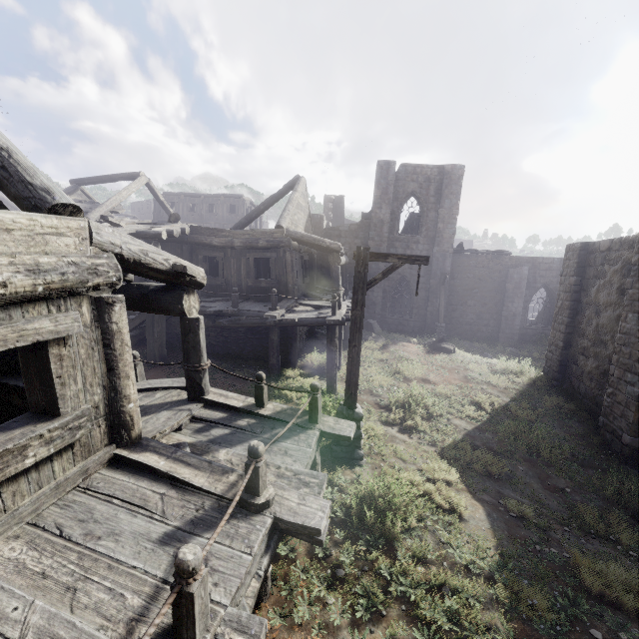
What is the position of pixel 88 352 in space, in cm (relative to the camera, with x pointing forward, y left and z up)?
(379, 274, -40)

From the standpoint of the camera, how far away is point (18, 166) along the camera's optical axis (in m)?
3.30

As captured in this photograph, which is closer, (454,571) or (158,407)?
(454,571)

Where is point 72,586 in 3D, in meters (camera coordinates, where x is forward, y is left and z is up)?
(2.72, 2.11, -2.28)

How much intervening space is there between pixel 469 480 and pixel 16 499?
7787 mm

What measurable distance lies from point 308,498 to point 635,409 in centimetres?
985

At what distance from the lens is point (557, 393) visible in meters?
12.7

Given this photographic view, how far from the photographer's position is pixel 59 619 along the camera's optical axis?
96.4 inches

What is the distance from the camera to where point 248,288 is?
14086 mm

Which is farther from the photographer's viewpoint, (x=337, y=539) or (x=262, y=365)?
(x=262, y=365)

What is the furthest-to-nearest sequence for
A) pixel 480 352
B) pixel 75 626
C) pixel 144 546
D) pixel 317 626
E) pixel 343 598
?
pixel 480 352 > pixel 343 598 > pixel 317 626 > pixel 144 546 > pixel 75 626

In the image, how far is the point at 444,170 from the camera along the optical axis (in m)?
22.3

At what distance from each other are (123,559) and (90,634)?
2.11 feet

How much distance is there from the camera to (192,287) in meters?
5.88

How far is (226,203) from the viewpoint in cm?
3397

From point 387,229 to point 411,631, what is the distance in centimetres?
2214

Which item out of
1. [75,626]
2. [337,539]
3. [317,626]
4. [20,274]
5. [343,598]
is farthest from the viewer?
[337,539]

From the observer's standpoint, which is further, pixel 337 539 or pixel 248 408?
pixel 248 408

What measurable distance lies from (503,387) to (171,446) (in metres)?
12.9

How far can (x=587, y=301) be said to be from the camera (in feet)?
39.5

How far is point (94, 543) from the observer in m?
3.13

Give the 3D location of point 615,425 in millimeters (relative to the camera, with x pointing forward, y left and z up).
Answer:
(9367, -8679, -3118)

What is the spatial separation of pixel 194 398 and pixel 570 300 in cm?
1429
